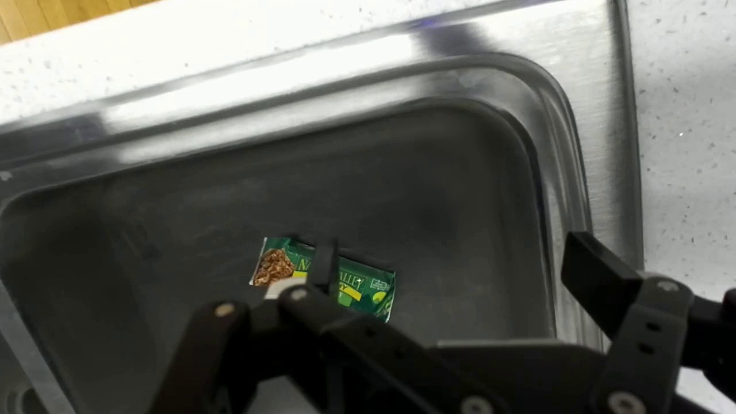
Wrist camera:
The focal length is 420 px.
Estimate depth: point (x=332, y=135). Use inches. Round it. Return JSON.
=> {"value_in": 14}
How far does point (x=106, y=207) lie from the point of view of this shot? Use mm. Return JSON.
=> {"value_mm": 376}
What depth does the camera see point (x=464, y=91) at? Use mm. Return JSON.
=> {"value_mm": 224}
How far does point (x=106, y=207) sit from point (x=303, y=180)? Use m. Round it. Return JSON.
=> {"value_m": 0.18}
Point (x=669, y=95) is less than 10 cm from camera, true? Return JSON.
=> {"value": false}
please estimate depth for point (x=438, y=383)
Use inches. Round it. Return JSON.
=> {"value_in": 3}
